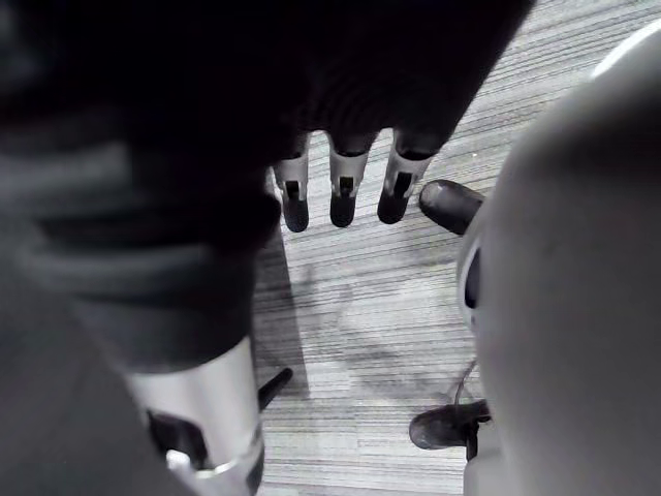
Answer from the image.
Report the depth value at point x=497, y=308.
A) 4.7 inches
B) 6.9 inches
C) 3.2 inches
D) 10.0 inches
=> A
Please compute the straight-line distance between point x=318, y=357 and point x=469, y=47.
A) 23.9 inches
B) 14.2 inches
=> A
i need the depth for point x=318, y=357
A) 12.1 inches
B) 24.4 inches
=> B
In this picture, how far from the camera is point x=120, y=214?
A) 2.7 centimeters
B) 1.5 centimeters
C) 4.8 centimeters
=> C
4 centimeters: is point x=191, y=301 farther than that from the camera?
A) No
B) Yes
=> B
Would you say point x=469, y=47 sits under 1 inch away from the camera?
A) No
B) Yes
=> A
